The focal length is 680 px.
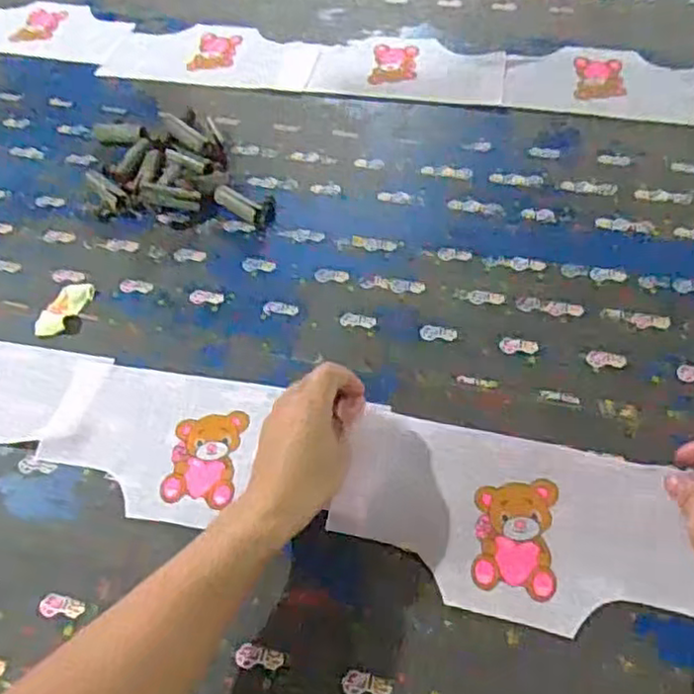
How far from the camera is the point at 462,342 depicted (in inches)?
24.67

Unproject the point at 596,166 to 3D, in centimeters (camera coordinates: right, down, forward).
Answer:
(27.5, -19.9, 74.7)

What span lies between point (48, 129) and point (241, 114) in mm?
245

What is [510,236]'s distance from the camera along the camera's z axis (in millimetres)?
694

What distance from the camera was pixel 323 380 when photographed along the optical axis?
49.7 cm

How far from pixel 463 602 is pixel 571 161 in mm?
500

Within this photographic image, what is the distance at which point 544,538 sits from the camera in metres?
0.51

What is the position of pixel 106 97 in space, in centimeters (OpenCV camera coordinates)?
(-31.0, -32.1, 87.2)

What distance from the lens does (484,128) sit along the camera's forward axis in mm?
793

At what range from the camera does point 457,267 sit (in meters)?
0.68

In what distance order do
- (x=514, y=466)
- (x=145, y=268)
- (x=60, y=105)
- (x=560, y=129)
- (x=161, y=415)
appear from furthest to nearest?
(x=60, y=105)
(x=560, y=129)
(x=145, y=268)
(x=161, y=415)
(x=514, y=466)

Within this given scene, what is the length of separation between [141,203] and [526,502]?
1.676 feet

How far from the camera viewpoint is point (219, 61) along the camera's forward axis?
2.958 ft

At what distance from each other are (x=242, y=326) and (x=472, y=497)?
10.60 inches

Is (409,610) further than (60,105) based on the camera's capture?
No

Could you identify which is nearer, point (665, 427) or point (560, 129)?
point (665, 427)

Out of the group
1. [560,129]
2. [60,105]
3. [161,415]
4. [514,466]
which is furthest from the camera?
[60,105]

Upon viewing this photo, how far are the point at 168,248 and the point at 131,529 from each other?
12.15 inches

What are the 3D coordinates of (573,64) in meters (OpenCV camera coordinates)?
(0.282, -0.351, 0.843)

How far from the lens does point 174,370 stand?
62.3cm

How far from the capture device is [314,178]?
76.7cm

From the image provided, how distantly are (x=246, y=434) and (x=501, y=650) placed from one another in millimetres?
260

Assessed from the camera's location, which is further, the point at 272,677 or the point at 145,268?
the point at 145,268
